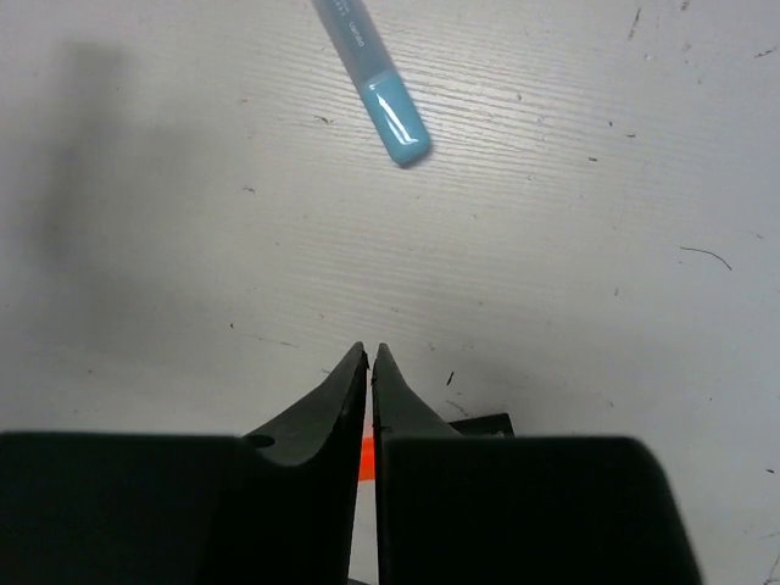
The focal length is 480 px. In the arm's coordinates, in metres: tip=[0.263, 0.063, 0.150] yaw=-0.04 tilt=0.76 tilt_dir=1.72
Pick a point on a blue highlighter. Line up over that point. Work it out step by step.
Blue highlighter: pixel (347, 23)
Spot straight below the gripper: (420, 294)
Gap right in the picture ~ -0.039 m
Gap up in the picture ~ 0.146 m
Picture right, in the arm's axes = (cos(yaw), sin(yaw)) = (cos(-0.04), sin(-0.04)) = (0.999, -0.040)
Picture up, in the arm's axes = (-sin(yaw), cos(yaw)) = (0.040, 0.999)
Move = gap right * picture right + gap up * picture up = -0.039 * (0.999, -0.040) + 0.146 * (0.040, 0.999) = (-0.033, 0.147) m
New position = tip + move = (0.263, 0.063) + (-0.033, 0.147) = (0.230, 0.210) m
Length of the move = sqrt((-0.033)**2 + 0.147**2) = 0.151 m
Lined up already (within 0.02 m)? 0.151 >= 0.02, so no
